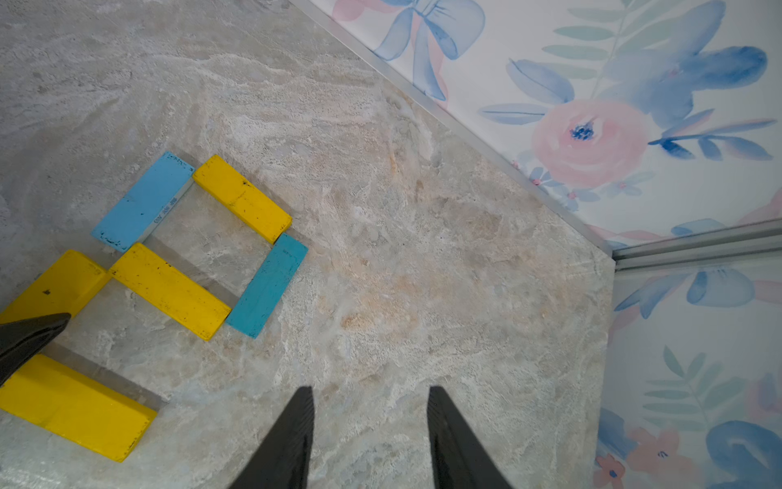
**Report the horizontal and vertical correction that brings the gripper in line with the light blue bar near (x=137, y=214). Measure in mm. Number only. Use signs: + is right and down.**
-199, -7

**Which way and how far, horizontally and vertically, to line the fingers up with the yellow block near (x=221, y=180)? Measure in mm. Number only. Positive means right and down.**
-145, -24

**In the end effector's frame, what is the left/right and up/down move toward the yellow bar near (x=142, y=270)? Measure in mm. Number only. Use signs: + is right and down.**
-188, 28

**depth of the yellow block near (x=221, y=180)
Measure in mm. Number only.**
255

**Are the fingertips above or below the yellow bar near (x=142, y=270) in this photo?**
below

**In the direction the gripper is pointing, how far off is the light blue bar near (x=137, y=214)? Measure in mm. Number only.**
150

